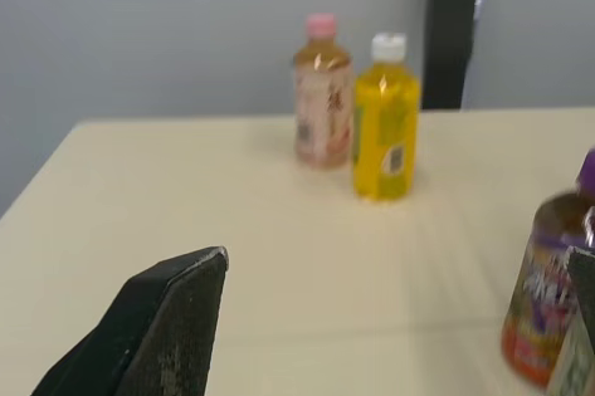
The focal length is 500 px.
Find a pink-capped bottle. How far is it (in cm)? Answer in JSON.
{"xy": [323, 82], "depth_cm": 48.5}
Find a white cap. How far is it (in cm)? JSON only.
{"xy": [388, 49], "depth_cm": 41.8}
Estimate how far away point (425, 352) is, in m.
0.34
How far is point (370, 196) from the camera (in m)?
0.48
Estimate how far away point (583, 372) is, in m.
0.23
